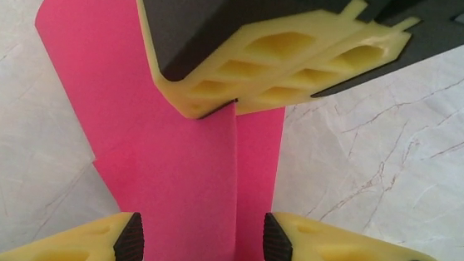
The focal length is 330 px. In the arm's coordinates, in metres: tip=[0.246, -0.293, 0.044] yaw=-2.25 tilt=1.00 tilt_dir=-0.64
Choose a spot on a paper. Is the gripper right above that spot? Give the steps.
Paper: pixel (166, 165)
Where the gripper would land: (205, 239)
Error right in the picture ≈ -0.014 m
Error up in the picture ≈ 0.027 m
Picture right, in the arm's axes = (cos(yaw), sin(yaw)) = (cos(-2.25), sin(-2.25)) = (-0.628, -0.778)
Picture up, in the arm's axes = (-sin(yaw), cos(yaw)) = (0.778, -0.628)
Move = error right · picture right + error up · picture up = -0.014 · (-0.628, -0.778) + 0.027 · (0.778, -0.628) = (0.030, -0.006) m
Target = tip + move = (0.246, -0.293) + (0.030, -0.006) = (0.276, -0.299) m
Distance to move = √(0.030² + (-0.006)²) = 0.031 m
Lined up (within 0.02 m)? 0.031 ≥ 0.02, so no
